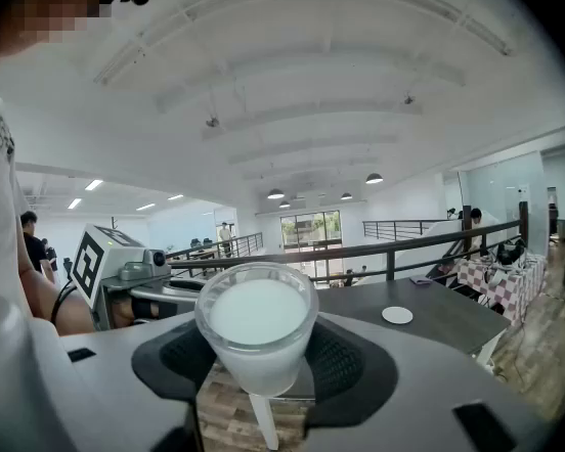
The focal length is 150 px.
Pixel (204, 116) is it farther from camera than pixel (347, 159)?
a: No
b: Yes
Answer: a
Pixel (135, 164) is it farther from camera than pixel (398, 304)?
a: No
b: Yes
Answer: b
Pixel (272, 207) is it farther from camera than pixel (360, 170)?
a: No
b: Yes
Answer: b
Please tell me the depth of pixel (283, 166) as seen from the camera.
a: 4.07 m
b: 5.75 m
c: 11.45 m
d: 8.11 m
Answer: b
